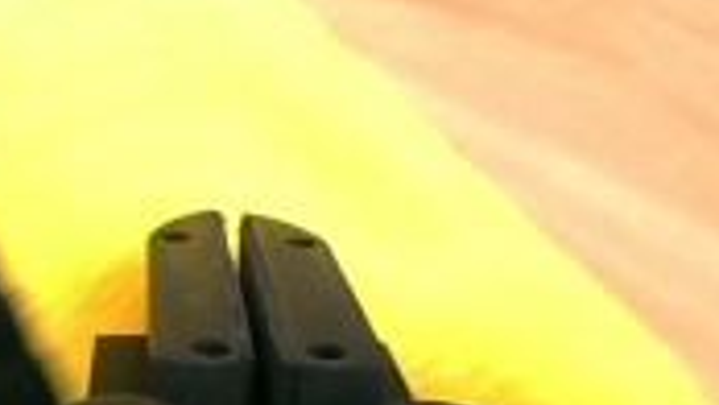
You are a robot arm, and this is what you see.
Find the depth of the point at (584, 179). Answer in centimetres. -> 15.4 cm
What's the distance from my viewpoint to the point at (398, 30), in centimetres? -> 15.6 cm
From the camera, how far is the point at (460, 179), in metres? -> 0.130 m
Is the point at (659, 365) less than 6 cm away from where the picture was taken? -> nope
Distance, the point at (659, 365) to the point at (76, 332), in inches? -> 3.0 in
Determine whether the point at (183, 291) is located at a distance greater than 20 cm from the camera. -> nope
